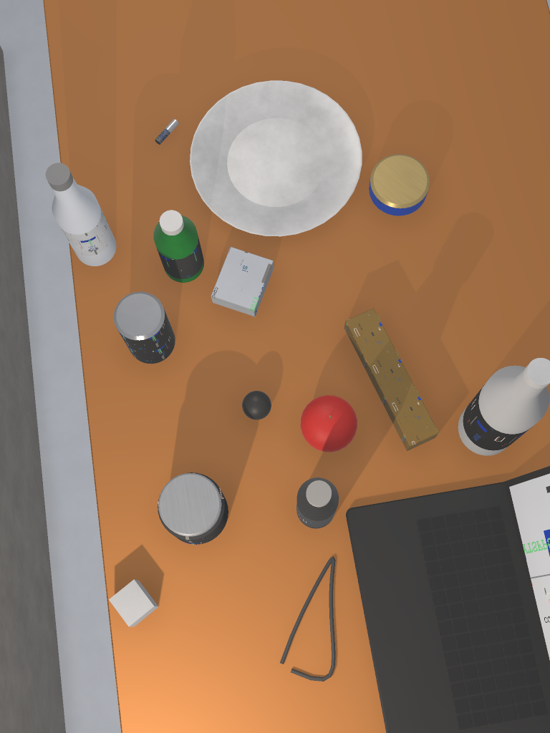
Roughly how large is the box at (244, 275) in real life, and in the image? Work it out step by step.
Physical size ≈ 8.3 cm
Edges: (232, 309), (253, 254)
Size in the image = √((253 − 232)² + (309 − 254)²) = 59 px
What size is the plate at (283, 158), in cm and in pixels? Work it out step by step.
Physical size ≈ 25.1 cm
Edges: (190, 158), (361, 158)
Size in the image = 361 − 190 = 171 px
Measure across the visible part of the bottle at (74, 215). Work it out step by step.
Physical size ≈ 5.8 cm
Edges: (59, 225), (97, 203)
Size in the image = √((97 − 59)² + (225 − 203)²) = 44 px
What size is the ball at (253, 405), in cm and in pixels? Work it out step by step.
Physical size ≈ 3.9 cm
Edges: (242, 405), (271, 405)
Size in the image = 271 − 242 = 29 px
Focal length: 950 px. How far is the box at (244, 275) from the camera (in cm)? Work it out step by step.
Depth = focal length × physical size ÷ size in the image = 950 × 8.3 ÷ 59 = 133.6 cm
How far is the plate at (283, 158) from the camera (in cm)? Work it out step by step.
Depth = focal length × physical size ÷ size in the image = 950 × 25.1 ÷ 171 = 139.4 cm
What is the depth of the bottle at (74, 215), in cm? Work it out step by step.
Depth = focal length × physical size ÷ size in the image = 950 × 5.8 ÷ 44 = 125.2 cm
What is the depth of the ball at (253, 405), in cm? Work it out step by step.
Depth = focal length × physical size ÷ size in the image = 950 × 3.9 ÷ 29 = 127.8 cm
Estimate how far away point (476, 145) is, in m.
1.410
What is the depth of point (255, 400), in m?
1.273
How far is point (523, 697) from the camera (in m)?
1.193
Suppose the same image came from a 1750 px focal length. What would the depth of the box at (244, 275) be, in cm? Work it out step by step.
Depth = focal length × physical size ÷ size in the image = 1750 × 8.3 ÷ 59 = 246.2 cm
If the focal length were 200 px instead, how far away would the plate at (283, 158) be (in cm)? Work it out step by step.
Depth = focal length × physical size ÷ size in the image = 200 × 25.1 ÷ 171 = 29.4 cm
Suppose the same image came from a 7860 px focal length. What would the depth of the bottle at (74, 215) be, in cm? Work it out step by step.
Depth = focal length × physical size ÷ size in the image = 7860 × 5.8 ÷ 44 = 1036.1 cm
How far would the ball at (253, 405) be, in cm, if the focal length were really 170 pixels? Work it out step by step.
Depth = focal length × physical size ÷ size in the image = 170 × 3.9 ÷ 29 = 22.9 cm
